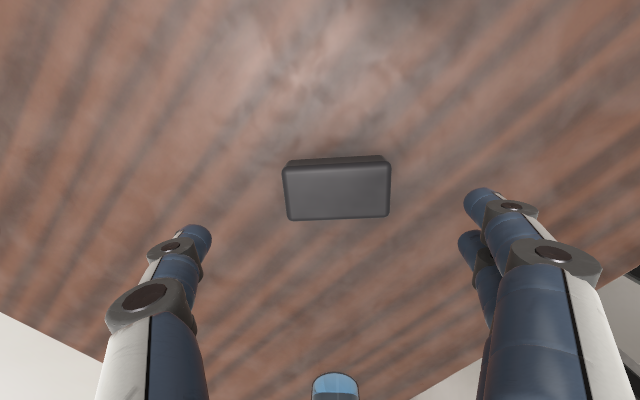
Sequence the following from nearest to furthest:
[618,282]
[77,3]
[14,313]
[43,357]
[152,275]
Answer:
1. [152,275]
2. [77,3]
3. [14,313]
4. [43,357]
5. [618,282]

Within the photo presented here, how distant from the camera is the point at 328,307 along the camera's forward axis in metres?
0.288

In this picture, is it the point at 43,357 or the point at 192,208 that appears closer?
the point at 192,208

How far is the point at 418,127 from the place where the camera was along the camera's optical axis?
21.0 centimetres

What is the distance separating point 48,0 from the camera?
186 mm

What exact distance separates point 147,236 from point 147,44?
18.4cm

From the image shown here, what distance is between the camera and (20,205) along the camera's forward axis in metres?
0.254

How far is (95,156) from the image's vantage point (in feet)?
0.758

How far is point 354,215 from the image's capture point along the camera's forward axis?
0.204m

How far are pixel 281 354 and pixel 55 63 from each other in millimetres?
382

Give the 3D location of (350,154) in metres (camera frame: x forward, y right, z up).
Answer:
(0.220, 0.028, 0.042)

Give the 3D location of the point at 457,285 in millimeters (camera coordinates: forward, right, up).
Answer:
(269, 153, -95)

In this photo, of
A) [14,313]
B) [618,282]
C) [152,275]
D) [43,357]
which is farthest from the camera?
[618,282]

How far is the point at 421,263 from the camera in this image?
26.0cm

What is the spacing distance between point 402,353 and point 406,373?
39mm

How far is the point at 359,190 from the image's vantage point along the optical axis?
196mm

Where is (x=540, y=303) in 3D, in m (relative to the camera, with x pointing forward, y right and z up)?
(0.049, 0.045, -0.021)

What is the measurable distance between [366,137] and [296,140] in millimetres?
63

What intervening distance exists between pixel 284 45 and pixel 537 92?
0.208 m

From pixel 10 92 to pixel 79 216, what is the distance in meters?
0.121

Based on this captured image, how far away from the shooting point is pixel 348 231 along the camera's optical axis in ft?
0.819

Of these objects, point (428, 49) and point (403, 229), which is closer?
point (428, 49)

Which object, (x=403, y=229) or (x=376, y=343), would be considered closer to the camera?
(x=403, y=229)
